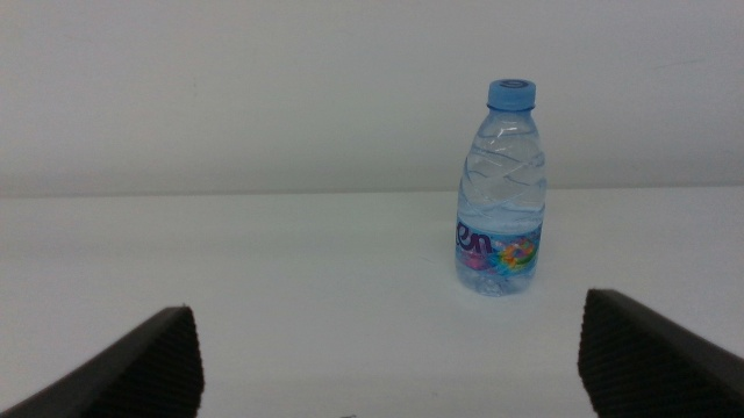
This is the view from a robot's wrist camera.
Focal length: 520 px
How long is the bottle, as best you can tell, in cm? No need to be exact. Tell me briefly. Looks like 16 cm.
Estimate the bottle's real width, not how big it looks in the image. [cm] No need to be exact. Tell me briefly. That'd be about 6 cm.
